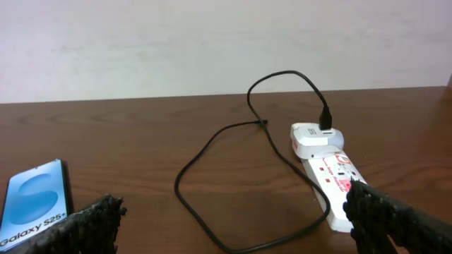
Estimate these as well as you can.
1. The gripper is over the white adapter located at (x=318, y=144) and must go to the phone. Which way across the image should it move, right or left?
Left.
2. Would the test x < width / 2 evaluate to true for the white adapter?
No.
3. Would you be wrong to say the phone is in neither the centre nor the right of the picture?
No.
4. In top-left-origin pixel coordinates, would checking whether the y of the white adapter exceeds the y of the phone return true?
No.
